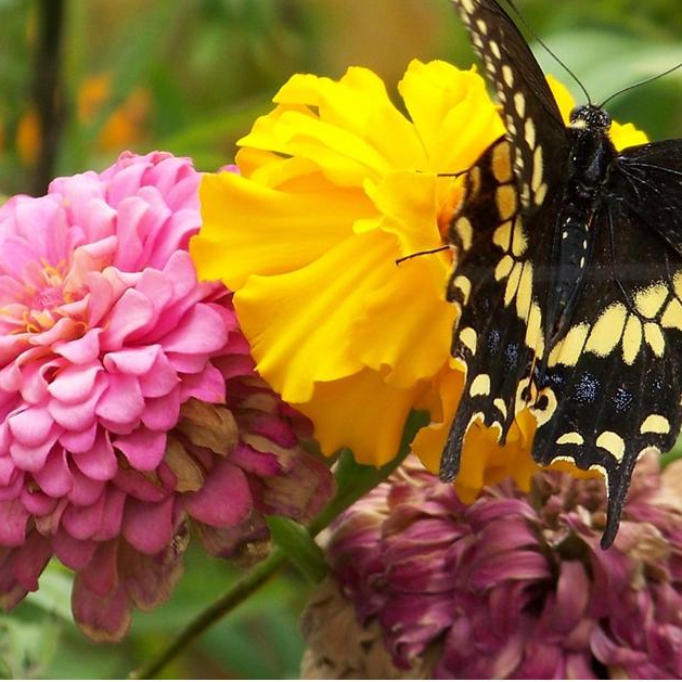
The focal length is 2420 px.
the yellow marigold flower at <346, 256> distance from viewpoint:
27.5 centimetres
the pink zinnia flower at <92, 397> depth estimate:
27.0 centimetres
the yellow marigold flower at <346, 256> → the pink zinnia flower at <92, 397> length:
3.2 centimetres
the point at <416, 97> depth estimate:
28.4 centimetres
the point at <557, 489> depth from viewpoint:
29.6 centimetres
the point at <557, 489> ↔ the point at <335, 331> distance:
4.1 centimetres
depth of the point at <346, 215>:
27.6 centimetres
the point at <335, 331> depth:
27.2 centimetres
